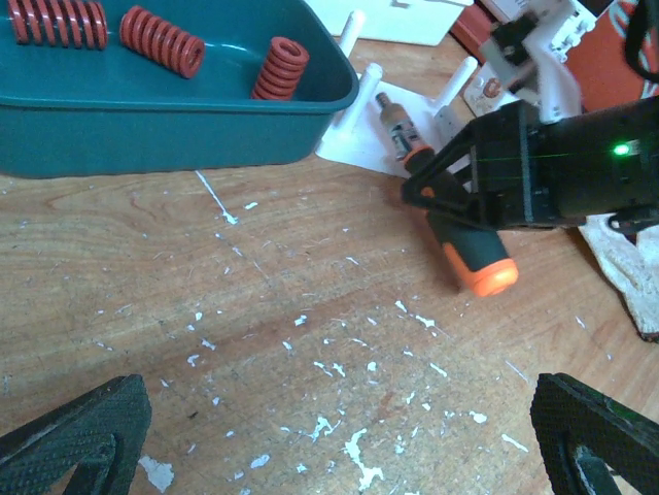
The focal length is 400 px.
the red springs at [161, 42] camera distance	286 mm.
the screwdriver at [476, 257] distance to camera	255 mm.
which farther the spot at pixel [318, 326] vs the white plate at [359, 154]	The white plate at [359, 154].
the spot at pixel [420, 253] distance to camera	306 mm.
the white plate at [359, 154] ↔ the screwdriver at [476, 257] distance	131 mm.
